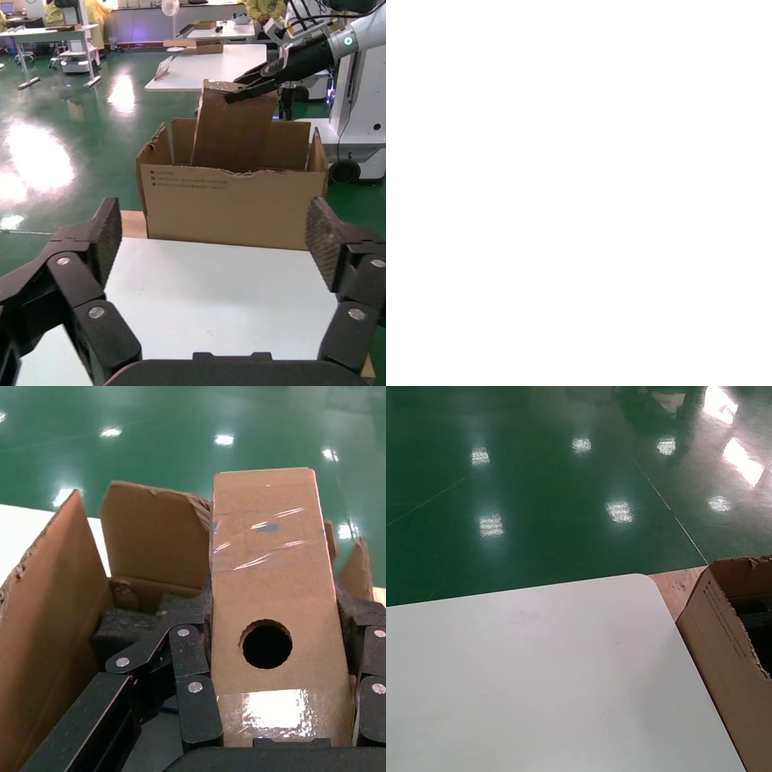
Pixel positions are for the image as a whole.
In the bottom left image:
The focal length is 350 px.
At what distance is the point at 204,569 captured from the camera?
43.5 centimetres

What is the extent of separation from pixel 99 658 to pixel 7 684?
16.1cm

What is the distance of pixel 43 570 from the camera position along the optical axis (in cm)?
33.2

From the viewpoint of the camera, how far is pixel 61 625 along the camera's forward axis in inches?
14.82

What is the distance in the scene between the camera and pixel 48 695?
0.368 meters

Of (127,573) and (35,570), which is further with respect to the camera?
(127,573)

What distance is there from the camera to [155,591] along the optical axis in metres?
0.478

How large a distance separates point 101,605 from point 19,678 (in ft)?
0.517

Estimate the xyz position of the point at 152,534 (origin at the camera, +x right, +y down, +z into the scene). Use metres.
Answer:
(-0.044, -0.050, 0.411)

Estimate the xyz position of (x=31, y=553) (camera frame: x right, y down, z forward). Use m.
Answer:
(-0.129, -0.021, 0.311)

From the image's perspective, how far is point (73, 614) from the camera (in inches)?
15.69

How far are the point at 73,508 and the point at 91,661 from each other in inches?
7.59

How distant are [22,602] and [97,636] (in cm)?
13.6

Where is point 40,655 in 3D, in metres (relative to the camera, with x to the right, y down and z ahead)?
(-0.137, 0.069, 0.345)

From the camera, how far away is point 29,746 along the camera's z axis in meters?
0.347

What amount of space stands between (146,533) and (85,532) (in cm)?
6.3

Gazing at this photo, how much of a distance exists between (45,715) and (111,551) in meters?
0.189

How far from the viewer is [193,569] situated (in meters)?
0.440

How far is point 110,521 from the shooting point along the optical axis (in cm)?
40.8

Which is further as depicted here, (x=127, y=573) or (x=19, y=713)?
(x=127, y=573)
